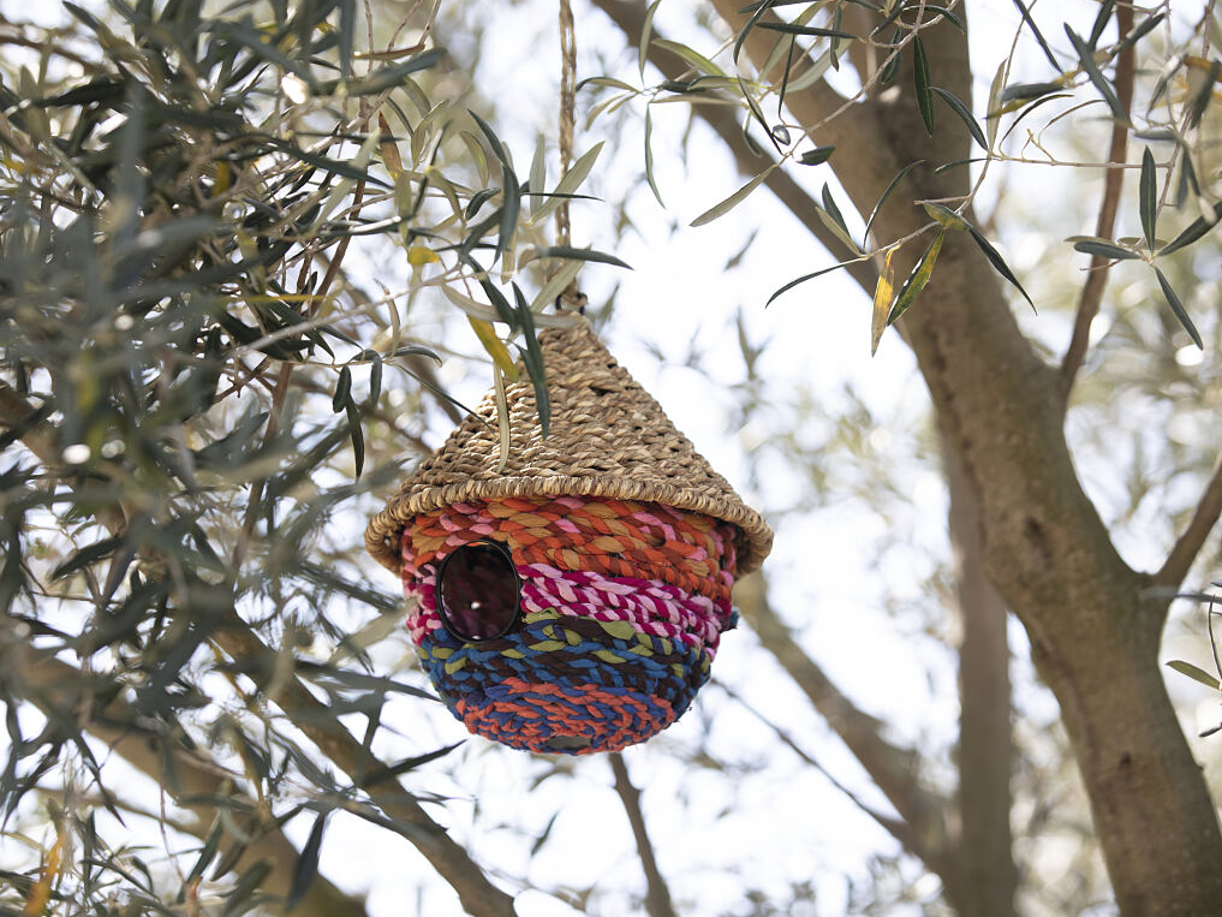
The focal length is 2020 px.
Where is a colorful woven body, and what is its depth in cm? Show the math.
Pixel: (577, 619)
Opposite edges: (413, 636), (731, 601)
Apparent size = sqrt((731 - 413)^2 + (636 - 601)^2) = 320 px
Real size: about 14.3 cm
Distance from the camera = focal length * real size / apparent size = 2020 * 14.3 / 320 = 90.3 cm
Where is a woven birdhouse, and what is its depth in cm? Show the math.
Pixel: (568, 560)
Opposite edges: (554, 750), (584, 322)
Apparent size = sqrt((584 - 554)^2 + (750 - 322)^2) = 429 px
Real size: about 19.3 cm
Distance from the camera = focal length * real size / apparent size = 2020 * 19.3 / 429 = 90.9 cm
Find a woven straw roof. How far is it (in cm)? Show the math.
Pixel: (571, 453)
Opposite edges: (401, 484), (696, 450)
Apparent size = sqrt((696 - 401)^2 + (484 - 450)^2) = 297 px
Real size: about 13.5 cm
Distance from the camera = focal length * real size / apparent size = 2020 * 13.5 / 297 = 91.8 cm
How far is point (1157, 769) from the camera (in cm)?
113.6
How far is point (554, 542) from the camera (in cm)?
88.6
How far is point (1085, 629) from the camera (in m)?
1.165
